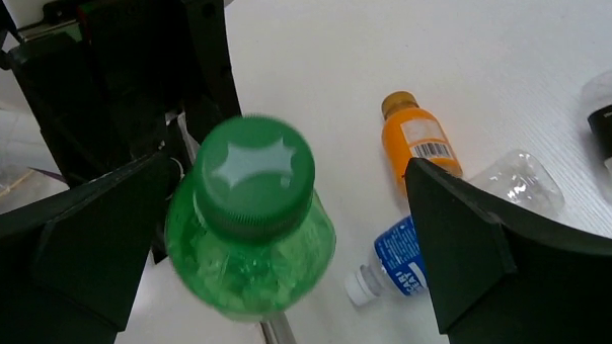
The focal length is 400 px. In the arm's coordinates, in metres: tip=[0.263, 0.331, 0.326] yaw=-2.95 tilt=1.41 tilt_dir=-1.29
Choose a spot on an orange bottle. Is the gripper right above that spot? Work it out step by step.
Orange bottle: pixel (418, 140)
Spot straight below the gripper: (438, 274)
Error right in the picture ≈ 0.011 m, after correcting for the viewing angle (in raw pixels, the point is left of the landing spot)
Error up in the picture ≈ 0.114 m
Picture right, in the arm's axes = (cos(yaw), sin(yaw)) = (cos(-2.95), sin(-2.95)) = (-0.982, -0.190)
Picture up, in the arm's axes = (-sin(yaw), cos(yaw)) = (0.190, -0.982)
Move = error right * picture right + error up * picture up = 0.011 * (-0.982, -0.190) + 0.114 * (0.190, -0.982) = (0.011, -0.114) m
Goal = tip + move = (0.263, 0.331) + (0.011, -0.114) = (0.274, 0.217) m
Distance to move = sqrt(0.011^2 + (-0.114)^2) = 0.115 m
Lined up (within 0.02 m)? 0.115 >= 0.02, so no
